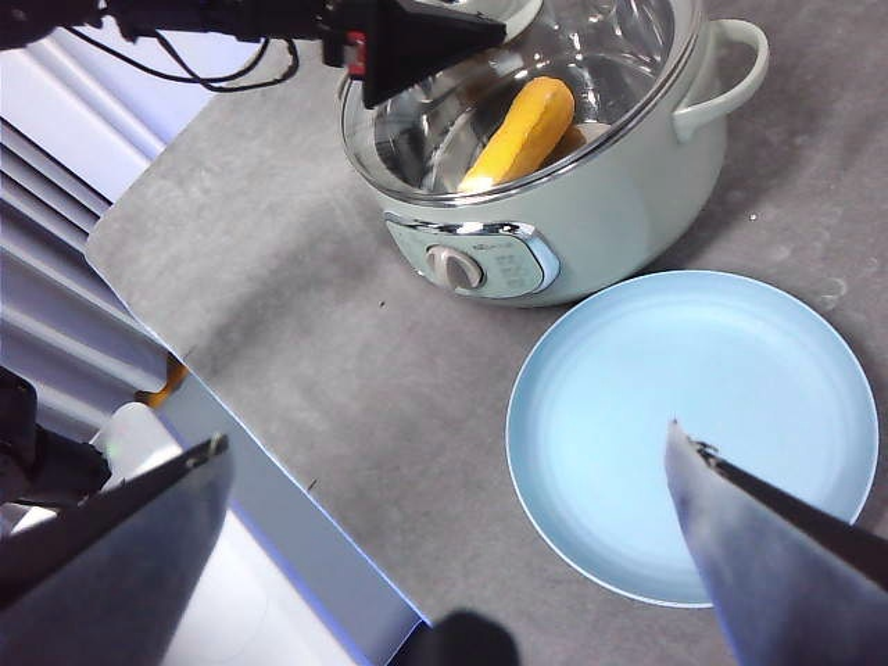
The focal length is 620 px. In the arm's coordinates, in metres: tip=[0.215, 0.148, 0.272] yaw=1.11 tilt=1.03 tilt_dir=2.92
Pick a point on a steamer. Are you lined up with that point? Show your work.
Steamer: pixel (595, 222)
Going straight down, the gripper lands at: (630, 646)
Offset right in the picture: about 0.027 m (as if seen from straight overhead; perspective puts the point's pixel left of the landing spot)
Offset up in the picture: about 0.209 m
Picture right, in the arm's axes = (cos(yaw), sin(yaw)) = (cos(1.11), sin(1.11)) = (0.445, 0.896)
Picture up, in the arm's axes = (-sin(yaw), cos(yaw)) = (-0.896, 0.445)
Move = offset right * picture right + offset up * picture up = 0.027 * (0.445, 0.896) + 0.209 * (-0.896, 0.445) = (-0.175, 0.117) m
New position = tip + move = (0.215, 0.148) + (-0.175, 0.117) = (0.040, 0.265) m
Distance to move = sqrt((-0.175)^2 + 0.117^2) = 0.211 m
Lined up (within 0.02 m)? 0.211 >= 0.02, so no
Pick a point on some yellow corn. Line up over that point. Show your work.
Yellow corn: pixel (521, 133)
Going straight down, the gripper lands at: (630, 646)
Offset right in the picture: about -0.013 m
Offset up in the picture: about 0.310 m
Picture right, in the arm's axes = (cos(yaw), sin(yaw)) = (cos(1.11), sin(1.11)) = (0.445, 0.896)
Picture up, in the arm's axes = (-sin(yaw), cos(yaw)) = (-0.896, 0.445)
Move = offset right * picture right + offset up * picture up = -0.013 * (0.445, 0.896) + 0.310 * (-0.896, 0.445) = (-0.284, 0.126) m
New position = tip + move = (0.215, 0.148) + (-0.284, 0.126) = (-0.069, 0.274) m
Distance to move = sqrt((-0.284)^2 + 0.126^2) = 0.311 m
Already lined up (within 0.02 m)? 0.311 >= 0.02, so no
